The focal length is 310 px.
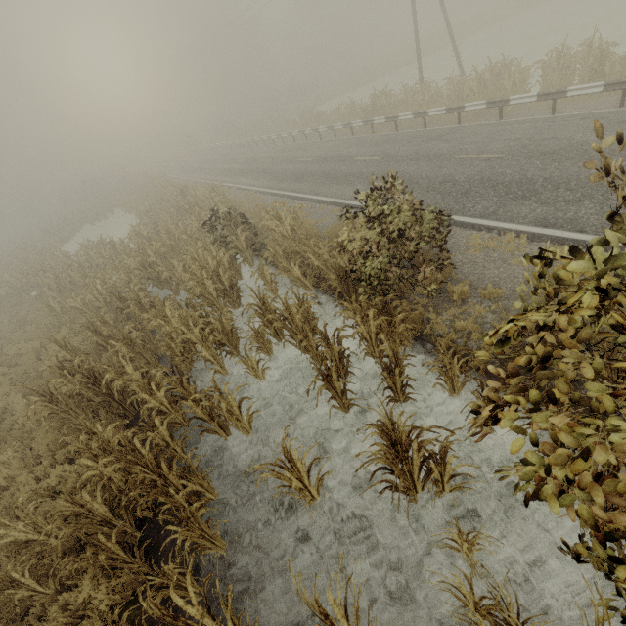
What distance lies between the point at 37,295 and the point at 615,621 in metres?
25.2

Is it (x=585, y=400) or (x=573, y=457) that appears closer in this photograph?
(x=573, y=457)

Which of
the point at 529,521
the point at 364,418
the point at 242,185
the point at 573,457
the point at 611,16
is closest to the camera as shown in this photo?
the point at 573,457

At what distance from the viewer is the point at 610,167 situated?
8.31ft

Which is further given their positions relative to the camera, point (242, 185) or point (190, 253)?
point (242, 185)

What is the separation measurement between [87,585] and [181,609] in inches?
60.2

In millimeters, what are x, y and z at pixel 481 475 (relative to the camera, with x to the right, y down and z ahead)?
(2432, 2348, 4512)

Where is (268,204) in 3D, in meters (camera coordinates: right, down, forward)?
(-2.32, -5.63, 16.31)

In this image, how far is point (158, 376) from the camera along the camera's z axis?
6375 mm

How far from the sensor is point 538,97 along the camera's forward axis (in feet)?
38.5

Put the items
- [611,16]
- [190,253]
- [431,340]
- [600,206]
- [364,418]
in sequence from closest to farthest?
1. [364,418]
2. [431,340]
3. [600,206]
4. [190,253]
5. [611,16]

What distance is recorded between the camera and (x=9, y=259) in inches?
1073

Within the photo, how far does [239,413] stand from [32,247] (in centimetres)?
3415

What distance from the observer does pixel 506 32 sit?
113 feet

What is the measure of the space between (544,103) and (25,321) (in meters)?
25.9

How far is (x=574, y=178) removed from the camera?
26.1ft

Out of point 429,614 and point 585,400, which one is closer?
point 585,400

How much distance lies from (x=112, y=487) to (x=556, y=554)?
6.33 meters
